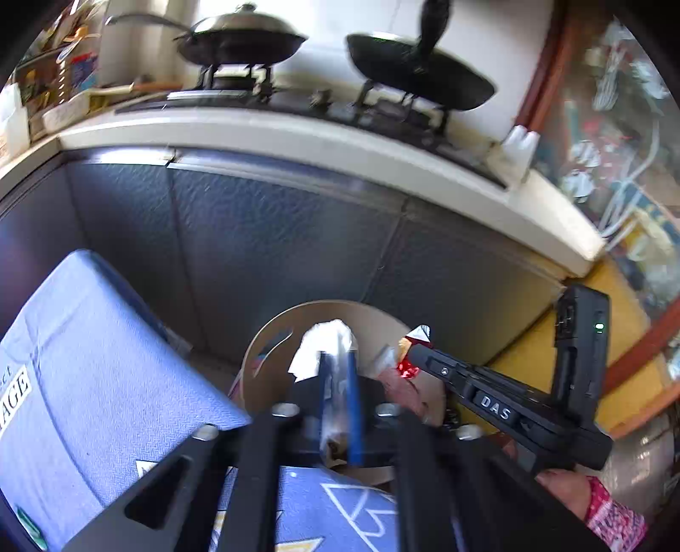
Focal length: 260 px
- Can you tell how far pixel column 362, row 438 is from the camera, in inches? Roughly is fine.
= 3
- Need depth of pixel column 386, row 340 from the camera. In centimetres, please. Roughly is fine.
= 33
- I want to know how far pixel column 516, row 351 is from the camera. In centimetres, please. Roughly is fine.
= 51
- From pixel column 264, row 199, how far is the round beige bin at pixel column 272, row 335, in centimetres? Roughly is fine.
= 20
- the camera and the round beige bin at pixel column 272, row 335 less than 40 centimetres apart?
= Yes
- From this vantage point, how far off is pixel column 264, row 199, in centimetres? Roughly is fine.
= 35
